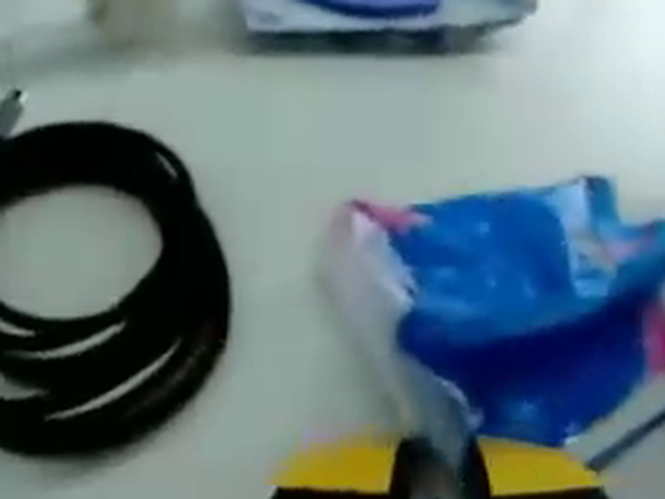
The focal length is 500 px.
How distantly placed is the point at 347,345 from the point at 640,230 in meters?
0.116

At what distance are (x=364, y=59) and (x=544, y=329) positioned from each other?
17.8cm

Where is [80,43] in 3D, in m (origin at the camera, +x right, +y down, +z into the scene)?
(-0.133, -0.099, 0.214)

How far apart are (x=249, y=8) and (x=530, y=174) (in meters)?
0.164

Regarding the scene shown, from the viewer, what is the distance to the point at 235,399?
12.7 centimetres

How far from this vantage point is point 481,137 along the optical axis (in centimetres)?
22.6

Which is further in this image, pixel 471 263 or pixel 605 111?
pixel 605 111

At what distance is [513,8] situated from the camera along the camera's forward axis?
0.301 metres

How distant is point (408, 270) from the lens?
13.9 cm

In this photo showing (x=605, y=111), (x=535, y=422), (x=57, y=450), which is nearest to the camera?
(x=57, y=450)

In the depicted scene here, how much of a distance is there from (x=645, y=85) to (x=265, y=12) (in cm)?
31.2

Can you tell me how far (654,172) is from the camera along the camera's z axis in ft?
0.812

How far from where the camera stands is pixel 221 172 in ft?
0.583

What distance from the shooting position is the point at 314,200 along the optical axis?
0.583ft

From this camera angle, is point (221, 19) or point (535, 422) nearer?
point (535, 422)

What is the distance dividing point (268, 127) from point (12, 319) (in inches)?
4.90

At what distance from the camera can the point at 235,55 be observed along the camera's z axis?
230 mm

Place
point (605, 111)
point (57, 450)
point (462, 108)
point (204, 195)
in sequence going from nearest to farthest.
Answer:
1. point (57, 450)
2. point (204, 195)
3. point (462, 108)
4. point (605, 111)

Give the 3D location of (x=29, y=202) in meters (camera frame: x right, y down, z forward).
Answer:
(-0.107, -0.014, 0.150)

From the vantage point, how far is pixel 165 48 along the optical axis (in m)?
0.223

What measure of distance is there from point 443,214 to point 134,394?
10.8cm

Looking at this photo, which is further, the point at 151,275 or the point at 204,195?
the point at 204,195

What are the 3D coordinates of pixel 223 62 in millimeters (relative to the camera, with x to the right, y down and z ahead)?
(-55, -88, 223)
